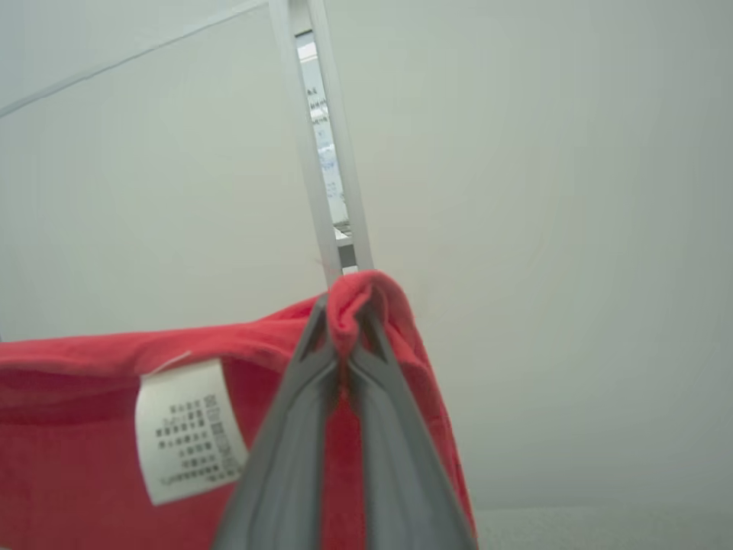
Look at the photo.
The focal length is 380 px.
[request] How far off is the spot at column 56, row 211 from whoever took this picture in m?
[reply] About 0.842 metres from the camera.
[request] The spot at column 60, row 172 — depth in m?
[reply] The camera is 0.827 metres from the spot at column 60, row 172.
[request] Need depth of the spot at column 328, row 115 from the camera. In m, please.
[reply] The spot at column 328, row 115 sits about 0.733 metres away.
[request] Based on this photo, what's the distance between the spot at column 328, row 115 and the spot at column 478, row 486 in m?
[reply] Around 0.794 metres.
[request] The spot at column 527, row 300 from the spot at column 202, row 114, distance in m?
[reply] 0.751 metres or so.
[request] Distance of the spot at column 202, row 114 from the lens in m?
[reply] The spot at column 202, row 114 sits about 0.761 metres away.
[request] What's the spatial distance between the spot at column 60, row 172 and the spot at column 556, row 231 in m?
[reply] Somewhere around 1.097 metres.
